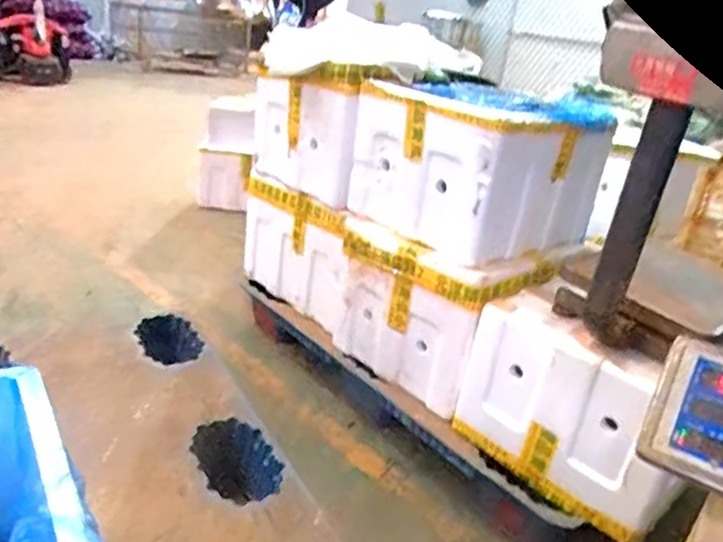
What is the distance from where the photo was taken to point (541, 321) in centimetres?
112.4

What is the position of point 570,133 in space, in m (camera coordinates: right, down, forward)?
(0.419, -0.277, 1.207)

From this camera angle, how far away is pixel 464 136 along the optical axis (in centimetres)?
115.4

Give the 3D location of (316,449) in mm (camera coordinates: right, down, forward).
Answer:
(-103, 408, 1374)

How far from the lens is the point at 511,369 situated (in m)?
1.17

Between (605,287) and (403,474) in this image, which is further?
(403,474)

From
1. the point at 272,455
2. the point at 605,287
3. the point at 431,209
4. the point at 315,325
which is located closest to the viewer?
the point at 605,287

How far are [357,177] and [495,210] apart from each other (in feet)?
1.24

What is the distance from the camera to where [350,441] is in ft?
4.68

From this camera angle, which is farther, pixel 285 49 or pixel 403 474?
pixel 285 49

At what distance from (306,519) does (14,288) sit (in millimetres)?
1362

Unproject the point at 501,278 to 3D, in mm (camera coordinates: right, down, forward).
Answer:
(282, 16, 1215)

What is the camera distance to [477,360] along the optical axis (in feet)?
4.06

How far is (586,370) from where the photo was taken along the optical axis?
1037 millimetres

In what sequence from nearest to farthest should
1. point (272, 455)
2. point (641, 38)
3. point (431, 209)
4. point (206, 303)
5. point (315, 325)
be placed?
point (641, 38) → point (272, 455) → point (431, 209) → point (315, 325) → point (206, 303)

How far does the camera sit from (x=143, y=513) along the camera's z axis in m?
0.98

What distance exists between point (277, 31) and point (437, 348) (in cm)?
90.7

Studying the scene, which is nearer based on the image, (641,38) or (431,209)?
(641,38)

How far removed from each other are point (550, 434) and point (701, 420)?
48.1 centimetres

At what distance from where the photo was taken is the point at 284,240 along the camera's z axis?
1.71 metres

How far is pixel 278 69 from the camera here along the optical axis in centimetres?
150.7

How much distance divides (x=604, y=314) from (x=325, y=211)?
2.432 ft

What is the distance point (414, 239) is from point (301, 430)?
20.96 inches
